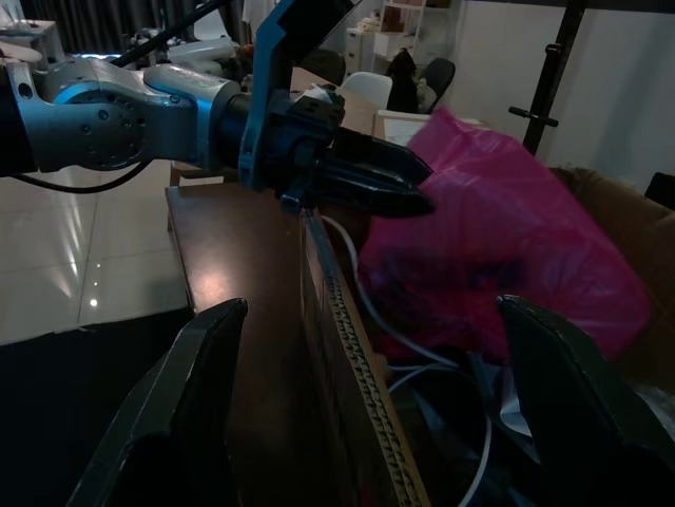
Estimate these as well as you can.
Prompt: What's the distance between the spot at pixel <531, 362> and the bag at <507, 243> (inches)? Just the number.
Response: 6.9

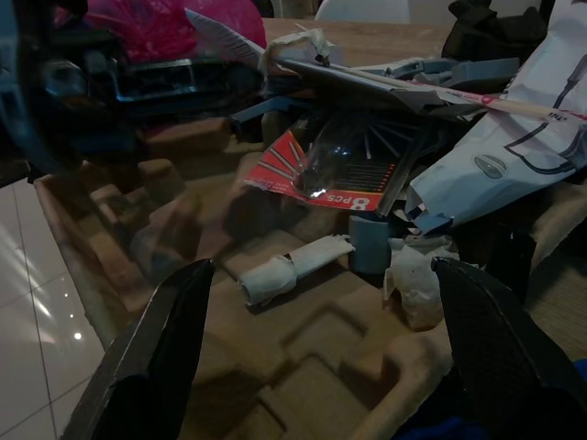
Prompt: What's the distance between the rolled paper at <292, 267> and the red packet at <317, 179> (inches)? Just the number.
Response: 2.6

